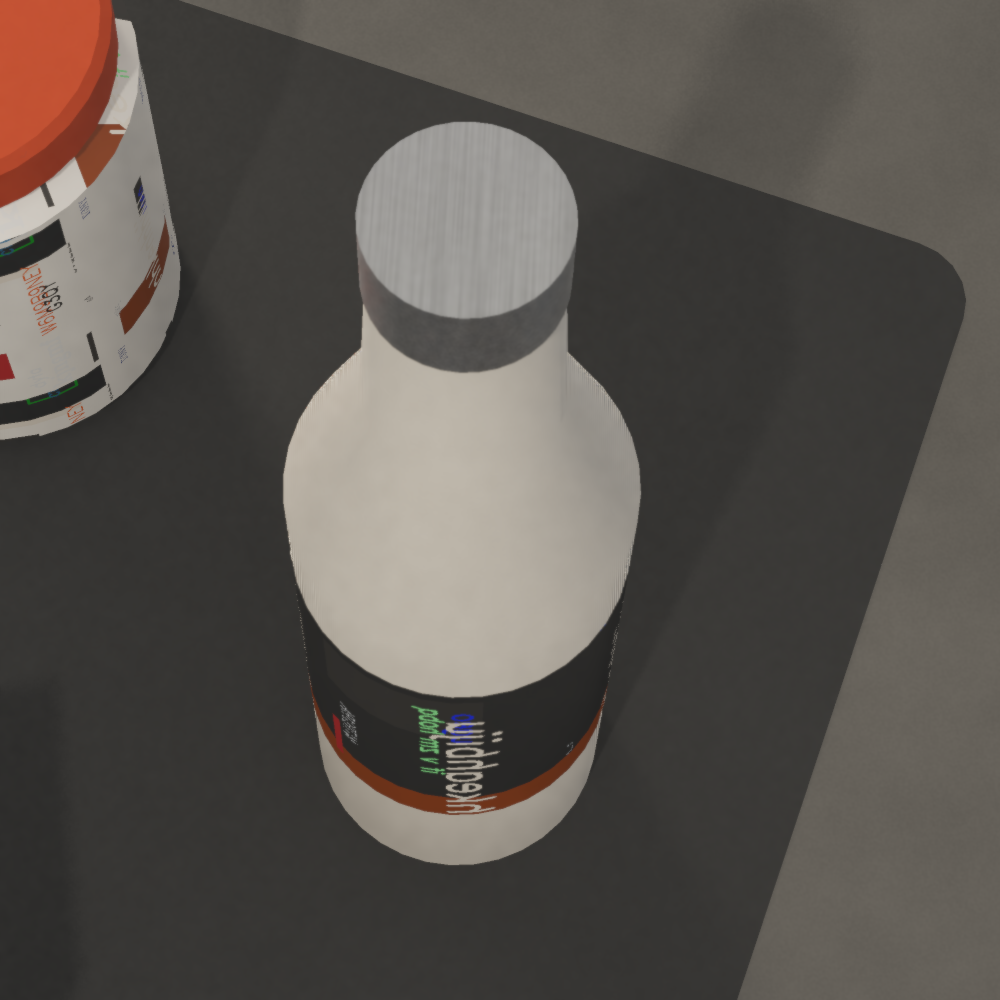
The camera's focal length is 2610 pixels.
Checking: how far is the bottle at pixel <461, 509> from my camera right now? 40.0 cm
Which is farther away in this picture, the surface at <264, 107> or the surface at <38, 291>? the surface at <264, 107>
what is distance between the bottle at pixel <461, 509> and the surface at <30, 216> 14.4 cm
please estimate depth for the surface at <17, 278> 51.6 cm
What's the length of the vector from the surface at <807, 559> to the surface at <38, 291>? 18.0 cm
